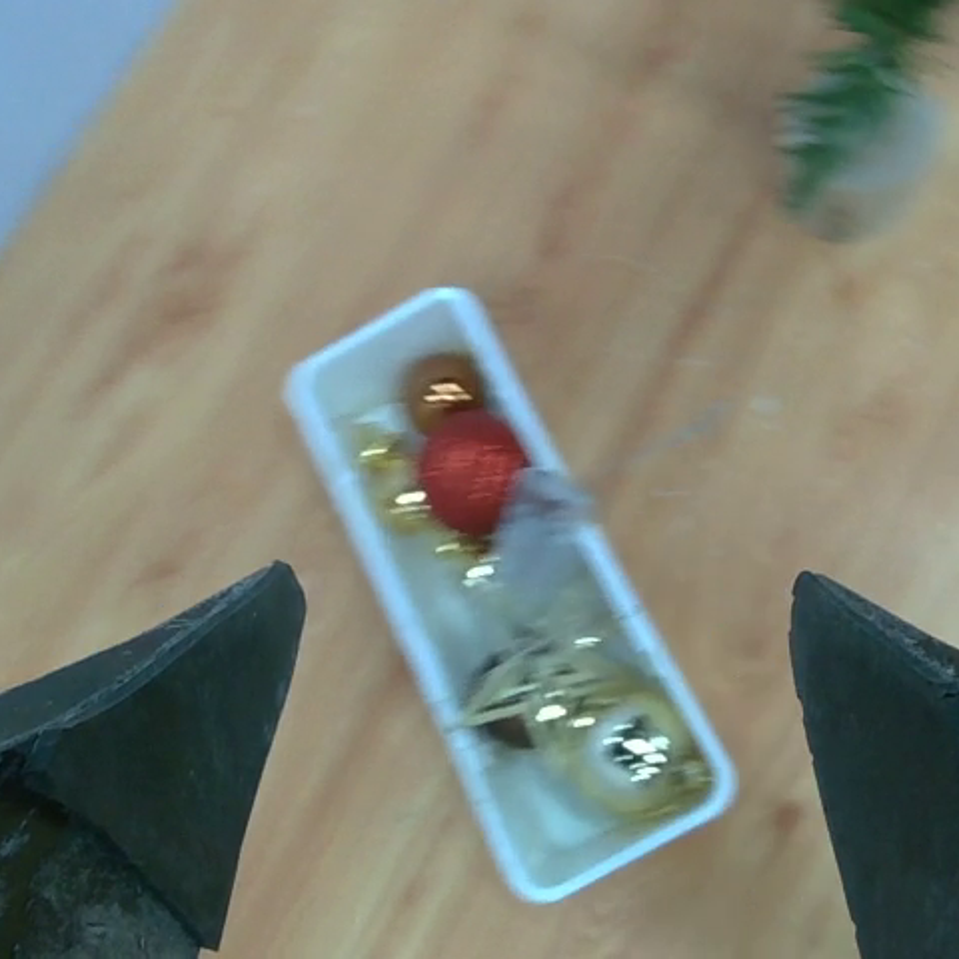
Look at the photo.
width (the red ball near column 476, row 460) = 0.04 m.
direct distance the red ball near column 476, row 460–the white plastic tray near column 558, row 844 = 0.17 m.
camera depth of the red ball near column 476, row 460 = 0.39 m.
